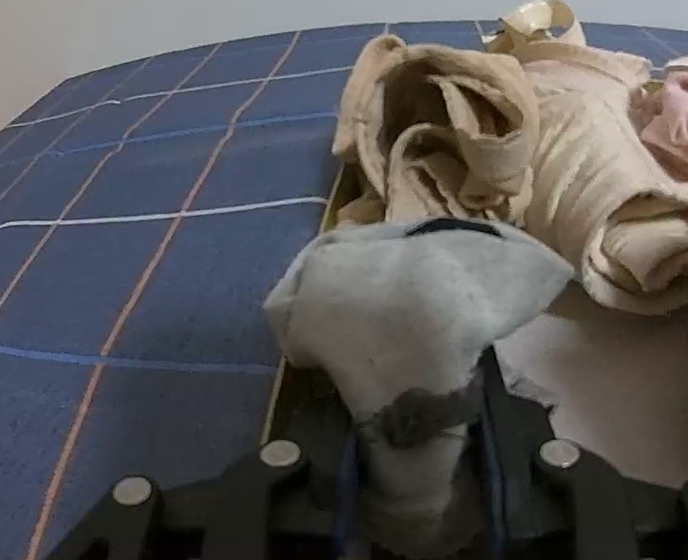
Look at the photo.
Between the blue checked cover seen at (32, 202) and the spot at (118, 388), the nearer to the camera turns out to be the spot at (118, 388).
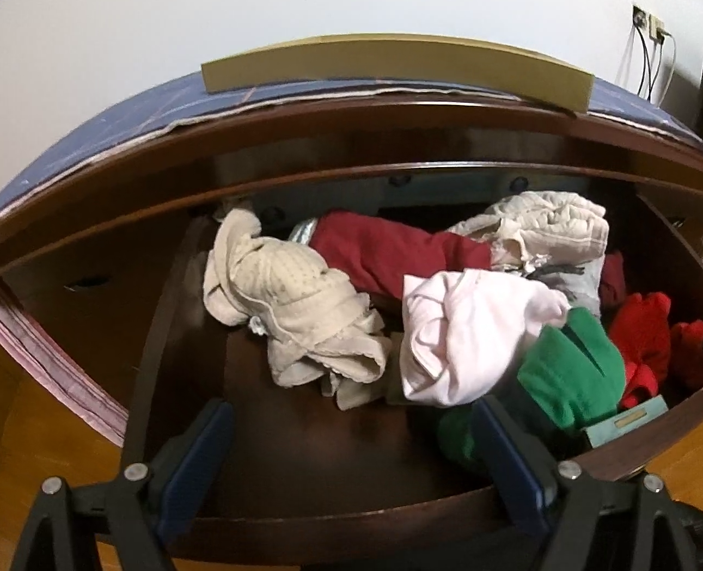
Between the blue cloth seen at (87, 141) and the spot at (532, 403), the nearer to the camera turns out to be the spot at (532, 403).
